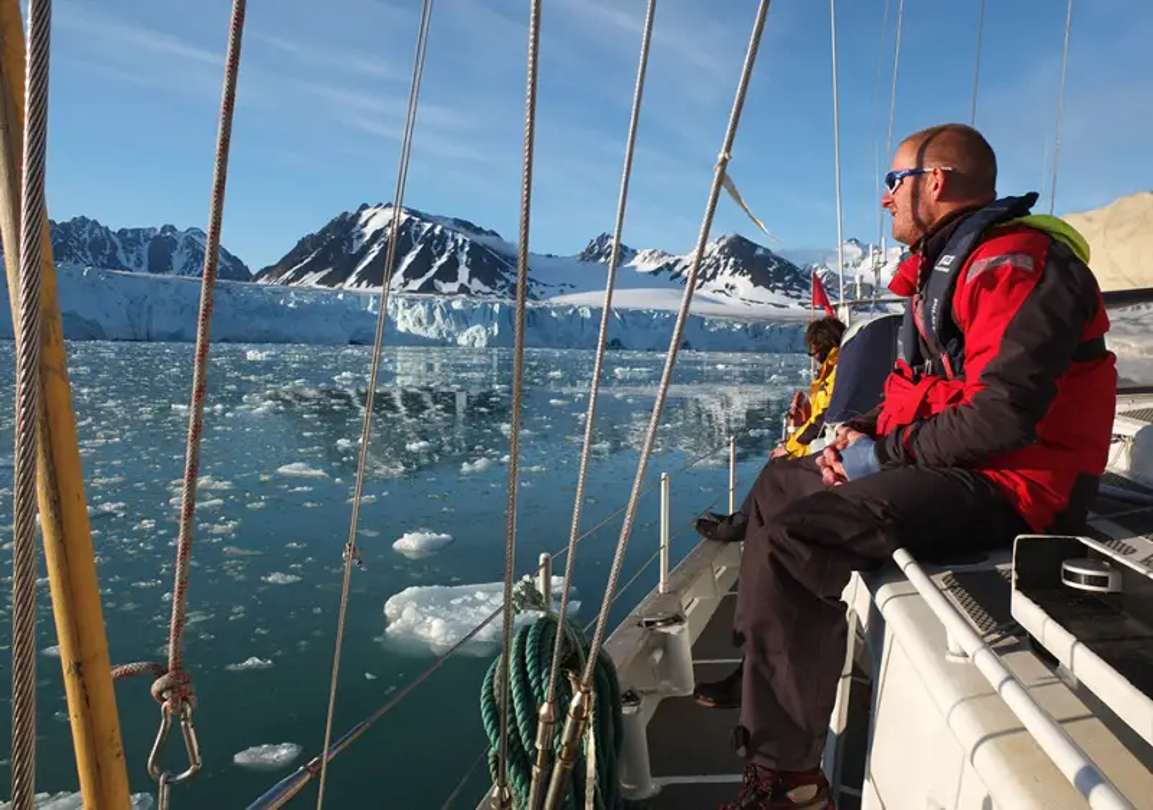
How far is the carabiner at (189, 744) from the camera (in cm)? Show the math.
Edges: (181, 702), (181, 782)
True size ≈ 9.7 cm
Apparent size = 782 − 702 = 80 px
Focal length ≈ 740 px
Depth = focal length × true size ÷ apparent size = 740 × 9.7 ÷ 80 = 89.7 cm
